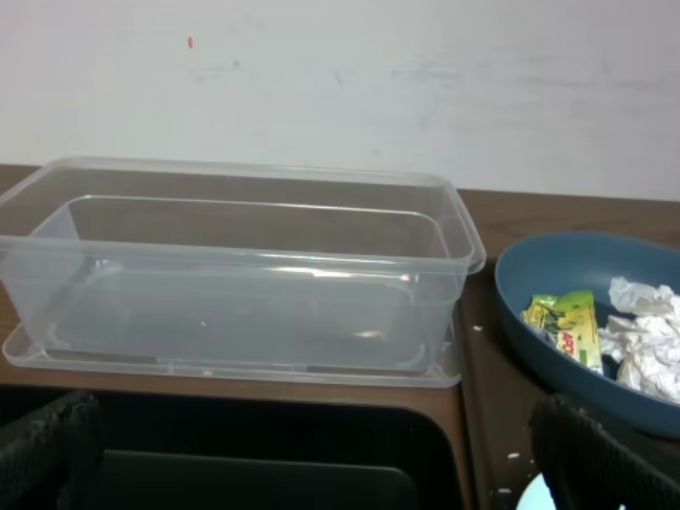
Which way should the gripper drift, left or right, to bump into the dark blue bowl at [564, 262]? Right
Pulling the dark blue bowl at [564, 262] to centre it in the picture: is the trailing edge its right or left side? Right
